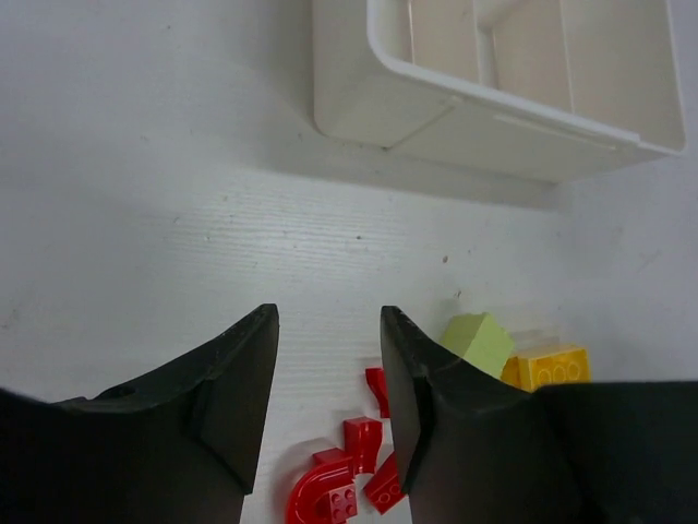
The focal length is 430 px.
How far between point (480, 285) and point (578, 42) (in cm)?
23.4

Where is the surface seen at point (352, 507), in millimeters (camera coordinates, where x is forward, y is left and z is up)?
(224, -1, -126)

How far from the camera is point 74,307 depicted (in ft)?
0.646

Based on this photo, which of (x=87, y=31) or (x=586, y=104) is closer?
(x=87, y=31)

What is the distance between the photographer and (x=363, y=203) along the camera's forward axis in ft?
0.908

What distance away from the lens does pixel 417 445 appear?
8.8 cm

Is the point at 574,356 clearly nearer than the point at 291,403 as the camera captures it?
No

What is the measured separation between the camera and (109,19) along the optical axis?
22.1 cm

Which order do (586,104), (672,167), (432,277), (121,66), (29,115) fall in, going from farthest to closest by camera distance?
(672,167) → (586,104) → (432,277) → (121,66) → (29,115)

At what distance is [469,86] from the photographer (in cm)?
20.3

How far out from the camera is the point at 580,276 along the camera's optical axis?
0.368m

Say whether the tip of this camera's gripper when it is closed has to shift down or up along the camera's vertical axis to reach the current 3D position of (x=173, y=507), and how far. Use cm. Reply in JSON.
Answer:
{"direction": "down", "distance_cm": 2.3}

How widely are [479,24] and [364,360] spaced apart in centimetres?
28.3

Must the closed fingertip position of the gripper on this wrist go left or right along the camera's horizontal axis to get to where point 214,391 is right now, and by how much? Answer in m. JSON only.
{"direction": "left", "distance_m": 0.021}

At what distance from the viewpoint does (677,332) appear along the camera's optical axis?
429 mm

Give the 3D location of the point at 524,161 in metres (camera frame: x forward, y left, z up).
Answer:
(0.304, -0.124, 0.077)

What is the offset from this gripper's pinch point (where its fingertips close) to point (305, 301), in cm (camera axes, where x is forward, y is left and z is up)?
(10.0, 2.1, -0.3)

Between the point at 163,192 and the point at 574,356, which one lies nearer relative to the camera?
the point at 163,192

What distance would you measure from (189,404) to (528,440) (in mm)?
53

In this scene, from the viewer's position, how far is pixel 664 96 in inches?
12.17

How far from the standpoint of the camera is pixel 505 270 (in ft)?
1.074

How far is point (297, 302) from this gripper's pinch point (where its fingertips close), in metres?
0.101

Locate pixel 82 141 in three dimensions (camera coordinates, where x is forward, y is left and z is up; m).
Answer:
(0.208, 0.133, 0.062)

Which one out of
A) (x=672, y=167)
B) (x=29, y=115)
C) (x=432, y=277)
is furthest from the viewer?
(x=672, y=167)

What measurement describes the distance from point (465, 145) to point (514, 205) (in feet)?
0.302

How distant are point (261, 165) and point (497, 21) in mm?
237

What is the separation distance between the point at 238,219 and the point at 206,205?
1.8 centimetres
